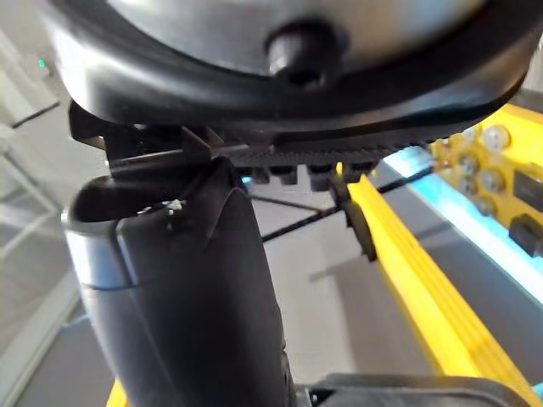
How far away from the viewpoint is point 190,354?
2.42 inches

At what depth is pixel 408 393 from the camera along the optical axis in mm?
114

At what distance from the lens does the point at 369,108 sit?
5.4 centimetres

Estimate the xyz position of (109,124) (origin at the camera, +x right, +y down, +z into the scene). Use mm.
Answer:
(-42, -21, 64)

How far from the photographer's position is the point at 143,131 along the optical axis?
64mm

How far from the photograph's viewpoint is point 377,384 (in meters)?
0.121

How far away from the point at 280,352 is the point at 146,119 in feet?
0.254

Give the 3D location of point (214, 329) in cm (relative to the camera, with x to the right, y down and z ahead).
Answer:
(-1.5, 3.0, 6.3)

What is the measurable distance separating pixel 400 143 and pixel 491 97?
0.021 meters

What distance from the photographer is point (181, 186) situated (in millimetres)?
66

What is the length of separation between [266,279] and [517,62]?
8.2 cm

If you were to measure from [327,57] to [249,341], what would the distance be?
6.9 centimetres

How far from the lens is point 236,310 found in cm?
6.7

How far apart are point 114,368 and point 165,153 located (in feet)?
0.183

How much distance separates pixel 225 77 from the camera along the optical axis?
0.162 ft

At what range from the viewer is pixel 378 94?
5.3 cm

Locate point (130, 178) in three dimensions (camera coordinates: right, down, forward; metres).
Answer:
(-0.038, -0.008, 0.066)

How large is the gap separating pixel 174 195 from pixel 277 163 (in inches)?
1.42
